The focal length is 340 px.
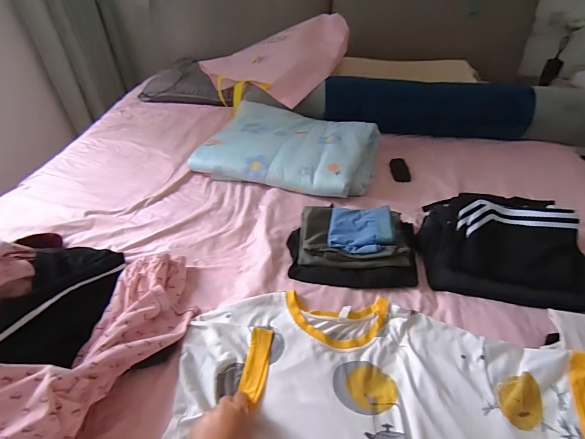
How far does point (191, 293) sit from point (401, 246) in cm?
45.8

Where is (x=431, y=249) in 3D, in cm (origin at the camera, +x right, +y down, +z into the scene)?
(31.4, 7.0, 77.1)

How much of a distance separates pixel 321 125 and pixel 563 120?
805 millimetres

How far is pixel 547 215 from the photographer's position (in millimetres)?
689

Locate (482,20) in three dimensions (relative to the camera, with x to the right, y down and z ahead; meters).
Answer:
(0.940, -0.981, 1.711)

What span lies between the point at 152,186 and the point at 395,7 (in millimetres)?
1693

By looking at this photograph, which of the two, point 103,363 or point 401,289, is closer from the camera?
point 103,363

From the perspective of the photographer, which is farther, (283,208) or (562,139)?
(562,139)

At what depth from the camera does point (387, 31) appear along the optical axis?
199.2 cm

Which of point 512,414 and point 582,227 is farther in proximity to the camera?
point 582,227

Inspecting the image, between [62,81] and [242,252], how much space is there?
1438 millimetres

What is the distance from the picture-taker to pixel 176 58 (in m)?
1.72

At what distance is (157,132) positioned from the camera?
4.217ft

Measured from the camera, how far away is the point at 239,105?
1.23 metres

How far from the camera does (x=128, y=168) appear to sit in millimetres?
1130

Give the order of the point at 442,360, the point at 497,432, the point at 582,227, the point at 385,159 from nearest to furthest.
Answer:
the point at 497,432 → the point at 442,360 → the point at 582,227 → the point at 385,159

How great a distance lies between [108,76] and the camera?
1815 mm

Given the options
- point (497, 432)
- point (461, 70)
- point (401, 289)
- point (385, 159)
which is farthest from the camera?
point (461, 70)

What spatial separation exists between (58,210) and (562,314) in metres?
1.16

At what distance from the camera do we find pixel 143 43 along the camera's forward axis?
1.91 meters

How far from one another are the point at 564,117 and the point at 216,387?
1.33 meters

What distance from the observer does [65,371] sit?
0.48 metres

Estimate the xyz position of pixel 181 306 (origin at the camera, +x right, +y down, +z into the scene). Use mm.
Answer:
(-223, 176, 690)
